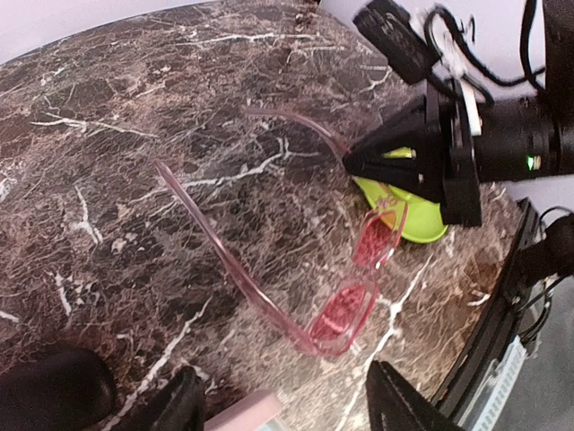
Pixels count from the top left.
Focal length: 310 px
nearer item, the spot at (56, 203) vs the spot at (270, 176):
the spot at (56, 203)
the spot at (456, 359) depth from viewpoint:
12.1 inches
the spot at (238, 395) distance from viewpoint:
9.1 inches
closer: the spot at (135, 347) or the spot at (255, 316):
the spot at (135, 347)
